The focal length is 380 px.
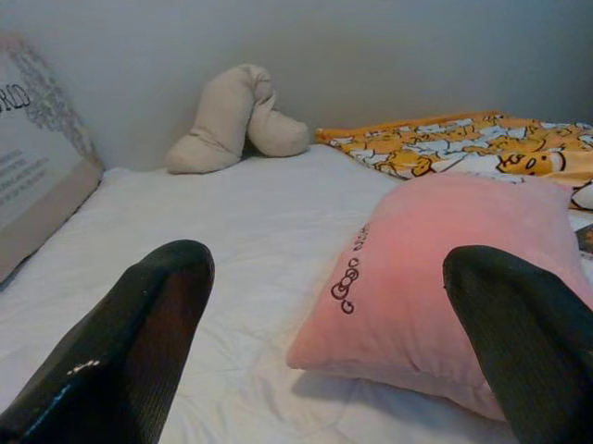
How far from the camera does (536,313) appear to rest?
68mm

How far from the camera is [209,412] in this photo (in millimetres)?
355

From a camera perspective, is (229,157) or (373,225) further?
(229,157)

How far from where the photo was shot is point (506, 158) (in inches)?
31.24

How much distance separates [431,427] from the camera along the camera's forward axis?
1.083 ft

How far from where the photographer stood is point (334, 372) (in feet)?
1.153

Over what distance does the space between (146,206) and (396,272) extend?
76.4 centimetres

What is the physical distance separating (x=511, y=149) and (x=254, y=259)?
839 millimetres

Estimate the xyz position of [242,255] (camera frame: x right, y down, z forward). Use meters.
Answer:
(-0.100, 0.058, 0.654)

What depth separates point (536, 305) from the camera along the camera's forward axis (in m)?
0.069

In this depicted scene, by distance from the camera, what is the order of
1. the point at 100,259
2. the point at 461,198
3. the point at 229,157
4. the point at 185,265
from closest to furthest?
the point at 185,265 < the point at 461,198 < the point at 100,259 < the point at 229,157

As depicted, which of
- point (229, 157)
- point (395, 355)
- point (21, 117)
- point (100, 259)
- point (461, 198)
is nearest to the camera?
point (395, 355)

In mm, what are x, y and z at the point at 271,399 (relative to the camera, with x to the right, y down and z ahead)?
(-29, 170, 366)

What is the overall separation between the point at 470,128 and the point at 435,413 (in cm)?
121.1

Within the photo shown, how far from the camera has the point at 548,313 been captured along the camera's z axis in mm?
66

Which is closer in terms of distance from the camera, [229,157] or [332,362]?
[332,362]

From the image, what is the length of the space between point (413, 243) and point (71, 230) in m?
0.775

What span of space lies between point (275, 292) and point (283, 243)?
156 millimetres

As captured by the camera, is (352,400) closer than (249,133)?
Yes

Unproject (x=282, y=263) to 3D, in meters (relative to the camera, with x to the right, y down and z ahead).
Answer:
(-0.030, 0.066, 0.617)

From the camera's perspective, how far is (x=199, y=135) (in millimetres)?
1218

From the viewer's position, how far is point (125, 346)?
0.060m

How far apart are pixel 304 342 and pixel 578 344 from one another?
1.023 feet
